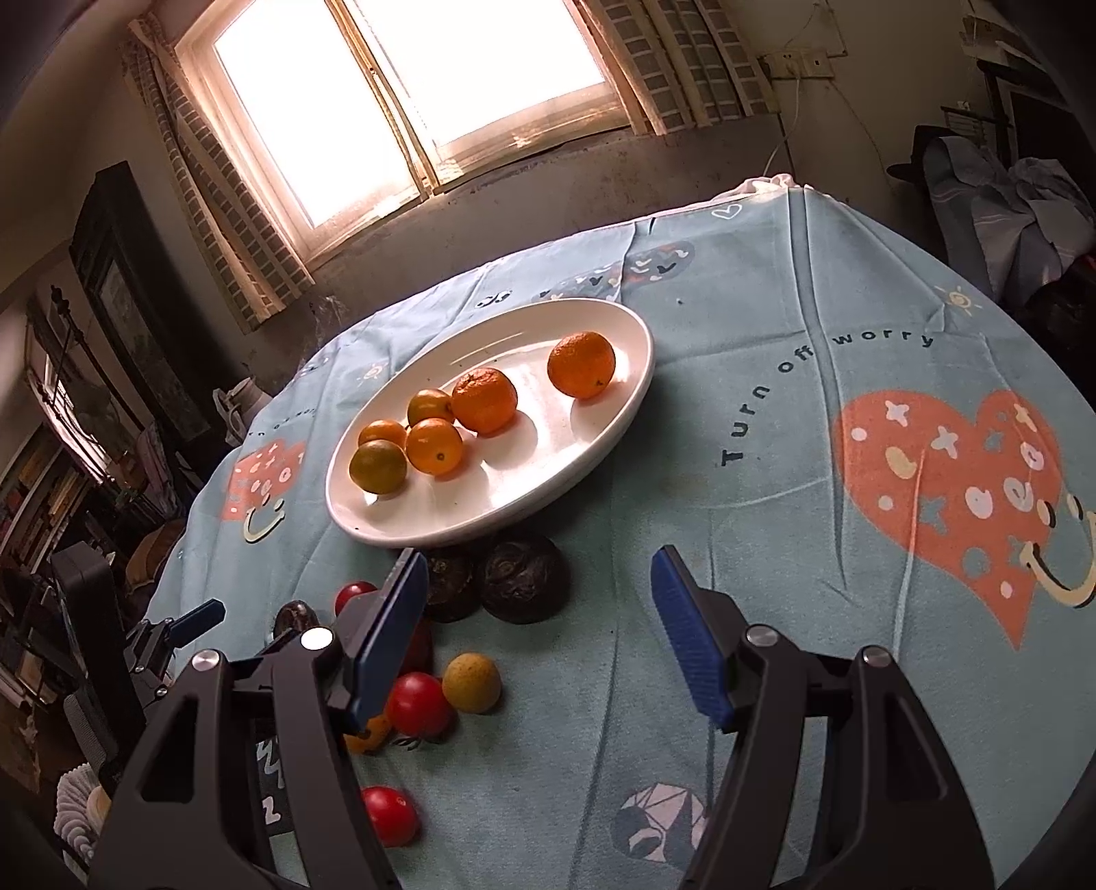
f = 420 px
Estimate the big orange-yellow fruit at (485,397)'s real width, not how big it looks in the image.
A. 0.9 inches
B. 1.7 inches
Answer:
B.
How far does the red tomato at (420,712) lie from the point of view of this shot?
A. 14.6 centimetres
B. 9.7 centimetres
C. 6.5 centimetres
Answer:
A.
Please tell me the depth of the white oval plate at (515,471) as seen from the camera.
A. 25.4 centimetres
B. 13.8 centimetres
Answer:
A.
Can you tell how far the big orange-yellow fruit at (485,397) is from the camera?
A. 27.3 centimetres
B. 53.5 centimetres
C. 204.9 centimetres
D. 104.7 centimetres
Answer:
A.
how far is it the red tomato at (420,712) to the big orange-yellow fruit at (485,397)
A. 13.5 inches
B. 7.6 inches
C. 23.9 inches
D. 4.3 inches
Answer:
B.
